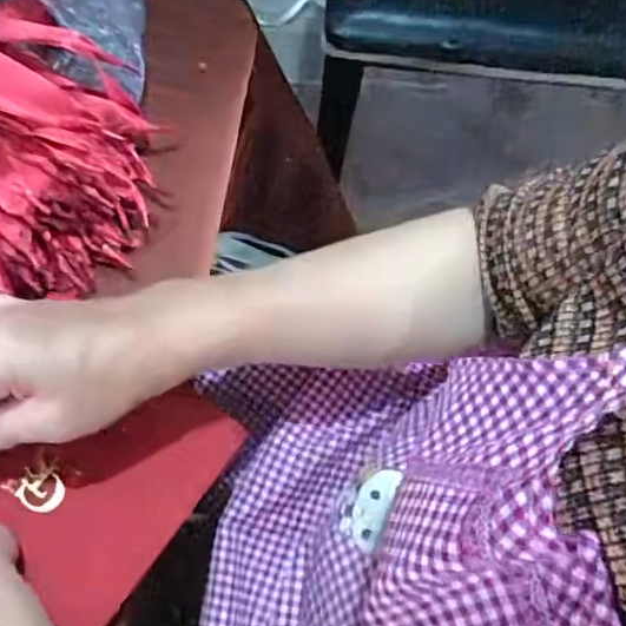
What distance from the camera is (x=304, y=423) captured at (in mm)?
427

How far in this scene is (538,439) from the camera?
22.5cm

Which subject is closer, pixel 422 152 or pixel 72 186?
pixel 72 186

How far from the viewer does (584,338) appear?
0.909 ft

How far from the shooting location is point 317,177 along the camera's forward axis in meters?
0.679

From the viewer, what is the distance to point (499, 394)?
27.1 centimetres

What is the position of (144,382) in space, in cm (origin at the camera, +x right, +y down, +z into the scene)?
(-7.7, 3.2, 30.4)

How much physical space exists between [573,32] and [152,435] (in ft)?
1.707

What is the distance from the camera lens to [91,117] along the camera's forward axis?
1.372 feet

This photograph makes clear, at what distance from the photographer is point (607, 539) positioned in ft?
0.736

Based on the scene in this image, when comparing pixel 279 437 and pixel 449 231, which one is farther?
pixel 279 437

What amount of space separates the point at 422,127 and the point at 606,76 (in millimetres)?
405

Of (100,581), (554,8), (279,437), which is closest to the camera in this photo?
(100,581)

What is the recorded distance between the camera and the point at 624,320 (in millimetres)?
270

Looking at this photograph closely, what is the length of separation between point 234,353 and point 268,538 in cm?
14.5

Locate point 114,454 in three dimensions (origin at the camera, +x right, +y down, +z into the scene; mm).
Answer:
(-107, 76, 357)

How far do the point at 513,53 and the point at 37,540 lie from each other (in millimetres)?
561

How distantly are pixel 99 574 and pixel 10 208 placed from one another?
0.679 ft

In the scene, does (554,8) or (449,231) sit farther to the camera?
(554,8)

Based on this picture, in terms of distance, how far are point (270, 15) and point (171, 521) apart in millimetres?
1032

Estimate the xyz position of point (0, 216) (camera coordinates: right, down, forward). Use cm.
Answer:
(-18.0, -5.6, 36.9)

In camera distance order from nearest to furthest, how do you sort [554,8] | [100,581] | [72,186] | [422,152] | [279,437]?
1. [100,581]
2. [72,186]
3. [279,437]
4. [554,8]
5. [422,152]

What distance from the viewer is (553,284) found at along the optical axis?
334 millimetres
